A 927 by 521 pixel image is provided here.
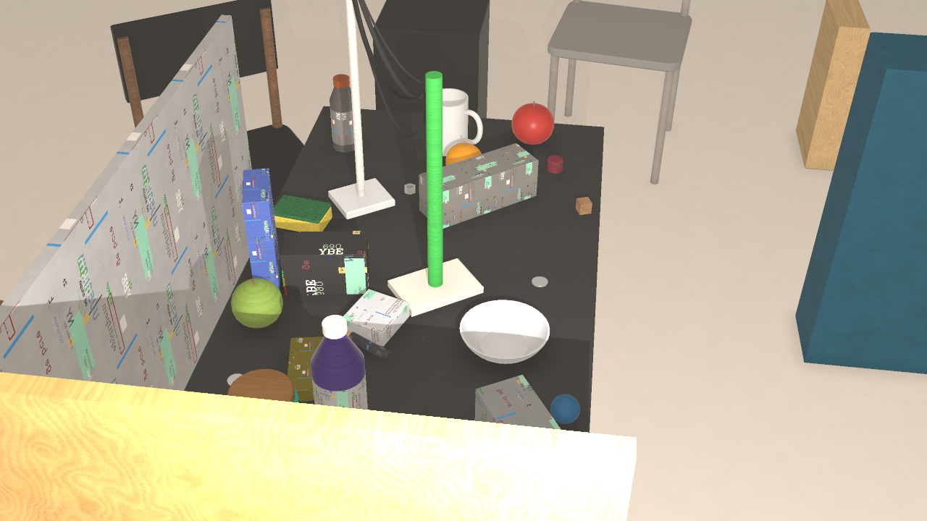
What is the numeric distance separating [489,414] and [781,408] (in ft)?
5.454

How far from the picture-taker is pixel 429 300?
159.5 centimetres

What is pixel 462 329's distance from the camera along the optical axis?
1.513 meters

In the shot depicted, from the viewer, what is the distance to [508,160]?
5.931 ft

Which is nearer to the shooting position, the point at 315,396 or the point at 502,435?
the point at 502,435

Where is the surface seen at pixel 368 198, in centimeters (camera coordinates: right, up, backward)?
(-16.5, 10.8, -181.6)

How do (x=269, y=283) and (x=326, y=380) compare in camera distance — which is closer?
(x=326, y=380)

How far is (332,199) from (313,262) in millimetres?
262

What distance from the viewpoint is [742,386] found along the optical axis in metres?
2.833

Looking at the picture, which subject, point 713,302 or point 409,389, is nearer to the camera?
point 409,389

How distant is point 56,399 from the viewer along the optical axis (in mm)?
782

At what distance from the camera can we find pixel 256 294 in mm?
1521

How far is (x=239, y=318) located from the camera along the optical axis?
153.2cm

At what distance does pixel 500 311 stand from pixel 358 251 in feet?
0.765

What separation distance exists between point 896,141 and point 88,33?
343.9cm

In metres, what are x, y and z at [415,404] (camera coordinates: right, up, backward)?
(-0.066, -0.198, -1.440)

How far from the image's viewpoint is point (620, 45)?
3.457 meters
